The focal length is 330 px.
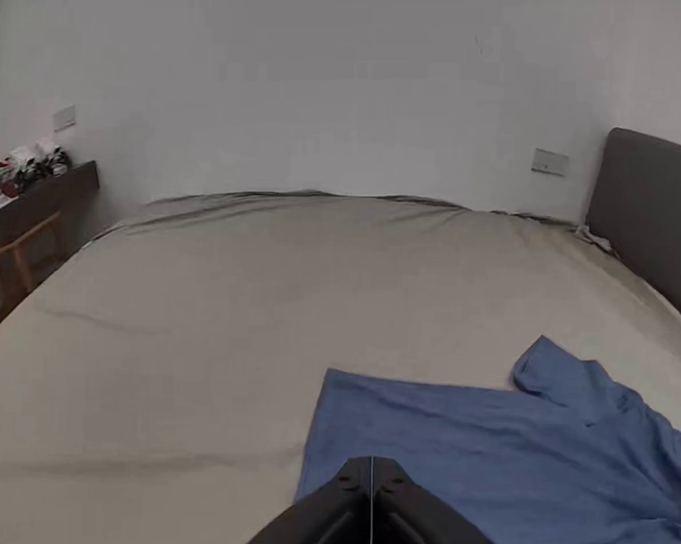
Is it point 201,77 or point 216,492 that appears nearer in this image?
point 216,492

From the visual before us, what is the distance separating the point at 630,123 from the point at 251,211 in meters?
1.647

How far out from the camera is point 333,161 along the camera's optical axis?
1232mm

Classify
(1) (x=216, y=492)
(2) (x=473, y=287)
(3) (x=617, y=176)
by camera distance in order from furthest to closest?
1. (3) (x=617, y=176)
2. (2) (x=473, y=287)
3. (1) (x=216, y=492)

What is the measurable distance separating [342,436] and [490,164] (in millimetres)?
1198

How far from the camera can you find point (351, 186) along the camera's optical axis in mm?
1281

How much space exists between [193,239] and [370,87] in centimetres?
79.9

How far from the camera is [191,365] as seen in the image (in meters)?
0.474

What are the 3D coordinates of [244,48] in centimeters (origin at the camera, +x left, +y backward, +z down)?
(37.2, -102.2, -84.2)

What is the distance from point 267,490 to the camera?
30.3 centimetres

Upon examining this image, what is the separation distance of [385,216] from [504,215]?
1.730 ft

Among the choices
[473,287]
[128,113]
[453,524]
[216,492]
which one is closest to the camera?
[453,524]

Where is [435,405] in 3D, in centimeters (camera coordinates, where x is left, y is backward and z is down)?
(-13.2, -41.4, 18.5)

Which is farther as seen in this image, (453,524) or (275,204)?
(275,204)

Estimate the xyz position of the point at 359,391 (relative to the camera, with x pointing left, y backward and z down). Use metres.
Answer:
(-0.025, -0.437, 0.169)

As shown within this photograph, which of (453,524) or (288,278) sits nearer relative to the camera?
(453,524)

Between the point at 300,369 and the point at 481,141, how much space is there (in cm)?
111.8

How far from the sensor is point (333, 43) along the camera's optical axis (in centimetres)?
100.8

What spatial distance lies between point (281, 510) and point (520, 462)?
11.84 inches

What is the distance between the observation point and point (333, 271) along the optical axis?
2.452 feet

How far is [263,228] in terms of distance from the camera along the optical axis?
978mm

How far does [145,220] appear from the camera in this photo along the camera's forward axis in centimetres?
107.5

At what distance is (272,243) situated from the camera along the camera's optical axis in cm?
87.7
